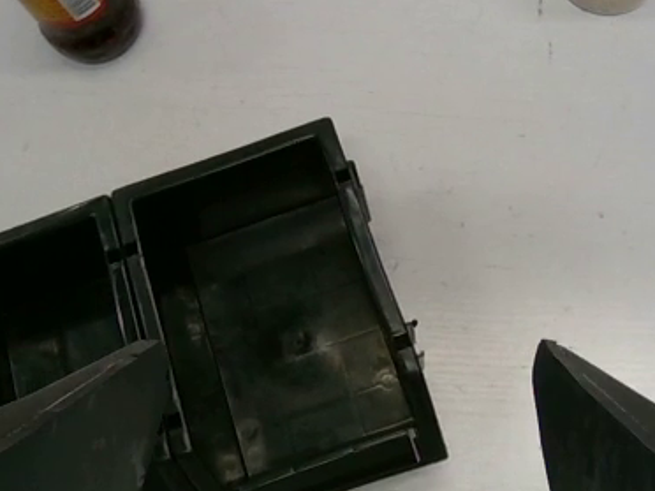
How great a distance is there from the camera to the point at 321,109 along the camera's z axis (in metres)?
0.448

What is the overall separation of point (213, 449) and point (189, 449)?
0.114 ft

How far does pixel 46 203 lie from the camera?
0.457 metres

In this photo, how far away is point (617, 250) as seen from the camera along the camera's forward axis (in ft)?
1.283

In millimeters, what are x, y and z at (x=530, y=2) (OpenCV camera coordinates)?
(133, -158, 448)

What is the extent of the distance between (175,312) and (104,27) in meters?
0.196

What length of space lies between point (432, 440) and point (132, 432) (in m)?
0.230

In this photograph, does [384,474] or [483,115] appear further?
[483,115]

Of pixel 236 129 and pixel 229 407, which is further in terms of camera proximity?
pixel 236 129

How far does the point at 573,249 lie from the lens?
395 mm

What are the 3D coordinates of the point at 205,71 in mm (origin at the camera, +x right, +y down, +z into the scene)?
(-80, -114, 469)

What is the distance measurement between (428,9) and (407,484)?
0.985 feet

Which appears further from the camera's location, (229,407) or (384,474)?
(229,407)

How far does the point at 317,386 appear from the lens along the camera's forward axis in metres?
0.392

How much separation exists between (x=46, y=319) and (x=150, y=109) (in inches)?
5.87

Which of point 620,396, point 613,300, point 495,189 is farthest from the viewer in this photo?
point 495,189

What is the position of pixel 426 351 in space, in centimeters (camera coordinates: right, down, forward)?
(5.7, 6.1, 39.1)

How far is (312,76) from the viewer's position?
455 mm

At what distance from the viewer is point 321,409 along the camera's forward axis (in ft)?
1.272

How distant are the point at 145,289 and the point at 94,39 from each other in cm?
20.1

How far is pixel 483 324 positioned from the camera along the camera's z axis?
39.0cm

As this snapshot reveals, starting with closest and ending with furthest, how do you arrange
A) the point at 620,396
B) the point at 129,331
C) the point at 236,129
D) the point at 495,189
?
the point at 620,396 < the point at 129,331 < the point at 495,189 < the point at 236,129

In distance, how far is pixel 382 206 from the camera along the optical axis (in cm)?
42.1
